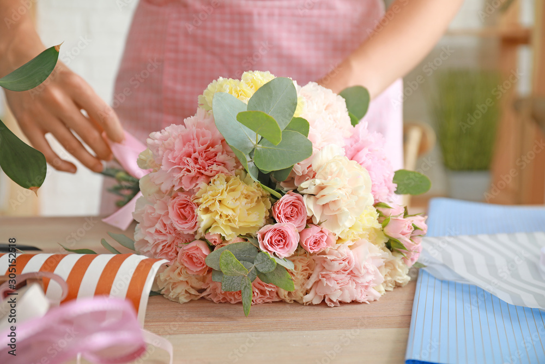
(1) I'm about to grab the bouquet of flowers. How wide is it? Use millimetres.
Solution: 273mm
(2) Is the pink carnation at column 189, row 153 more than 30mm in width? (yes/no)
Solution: yes
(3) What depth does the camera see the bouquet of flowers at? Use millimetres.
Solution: 612mm
